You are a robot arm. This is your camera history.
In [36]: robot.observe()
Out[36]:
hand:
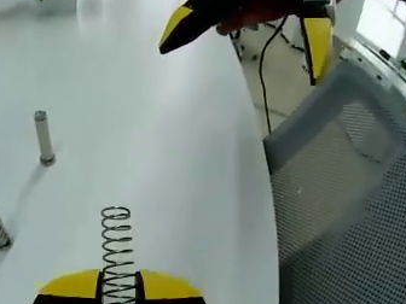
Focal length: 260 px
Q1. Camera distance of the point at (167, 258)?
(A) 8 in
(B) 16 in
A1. (A)

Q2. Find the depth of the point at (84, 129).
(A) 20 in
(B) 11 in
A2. (B)

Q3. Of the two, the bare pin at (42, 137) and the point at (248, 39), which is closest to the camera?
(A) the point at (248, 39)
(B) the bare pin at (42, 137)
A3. (B)

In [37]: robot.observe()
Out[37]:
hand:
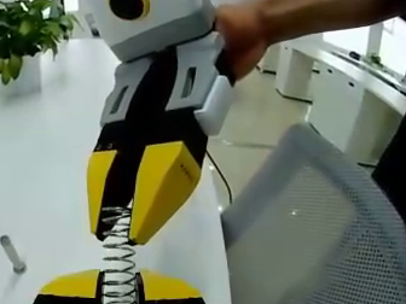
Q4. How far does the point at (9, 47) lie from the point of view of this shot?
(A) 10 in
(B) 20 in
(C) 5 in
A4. (B)

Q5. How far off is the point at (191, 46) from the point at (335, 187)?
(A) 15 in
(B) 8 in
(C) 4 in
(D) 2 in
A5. (B)

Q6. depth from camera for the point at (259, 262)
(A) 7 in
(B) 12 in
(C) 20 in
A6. (B)

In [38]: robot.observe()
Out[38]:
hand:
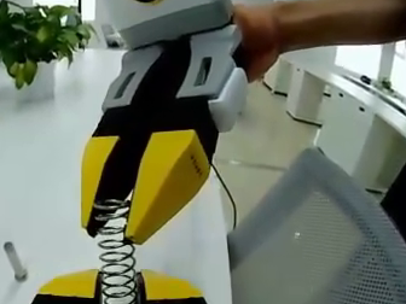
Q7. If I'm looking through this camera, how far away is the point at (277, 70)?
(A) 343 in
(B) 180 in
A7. (B)

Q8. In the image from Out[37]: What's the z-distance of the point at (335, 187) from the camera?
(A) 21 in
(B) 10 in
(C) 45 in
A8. (B)

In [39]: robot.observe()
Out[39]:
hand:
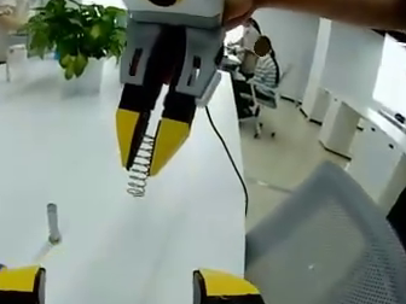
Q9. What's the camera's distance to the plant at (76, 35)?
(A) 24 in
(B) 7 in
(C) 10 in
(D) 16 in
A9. (A)

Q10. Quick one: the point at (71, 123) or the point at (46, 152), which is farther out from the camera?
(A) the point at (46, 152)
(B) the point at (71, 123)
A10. (B)

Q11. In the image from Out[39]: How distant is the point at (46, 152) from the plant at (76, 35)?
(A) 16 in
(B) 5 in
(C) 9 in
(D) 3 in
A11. (A)

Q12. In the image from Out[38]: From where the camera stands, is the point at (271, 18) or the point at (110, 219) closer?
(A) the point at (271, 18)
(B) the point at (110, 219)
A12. (B)

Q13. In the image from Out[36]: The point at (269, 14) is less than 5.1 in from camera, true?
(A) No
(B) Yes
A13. (A)

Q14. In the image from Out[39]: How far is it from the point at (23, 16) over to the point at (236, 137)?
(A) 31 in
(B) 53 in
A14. (B)

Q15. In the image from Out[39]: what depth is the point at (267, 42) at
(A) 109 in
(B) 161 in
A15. (A)

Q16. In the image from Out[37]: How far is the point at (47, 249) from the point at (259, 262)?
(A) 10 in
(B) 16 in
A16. (A)

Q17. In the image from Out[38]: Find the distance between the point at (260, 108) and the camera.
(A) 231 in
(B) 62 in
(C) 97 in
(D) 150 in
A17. (D)

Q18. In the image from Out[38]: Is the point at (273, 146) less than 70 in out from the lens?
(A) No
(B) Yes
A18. (A)

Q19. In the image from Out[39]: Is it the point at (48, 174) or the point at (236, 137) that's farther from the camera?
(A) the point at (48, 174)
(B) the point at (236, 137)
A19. (B)

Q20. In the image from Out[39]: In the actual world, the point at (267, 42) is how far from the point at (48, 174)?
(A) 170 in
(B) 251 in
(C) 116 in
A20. (C)

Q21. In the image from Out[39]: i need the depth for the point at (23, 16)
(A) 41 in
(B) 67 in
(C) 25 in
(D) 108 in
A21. (A)

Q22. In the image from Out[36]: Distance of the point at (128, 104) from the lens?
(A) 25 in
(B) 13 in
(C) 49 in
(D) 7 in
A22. (B)

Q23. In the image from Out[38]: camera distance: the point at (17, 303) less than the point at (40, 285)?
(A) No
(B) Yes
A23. (B)

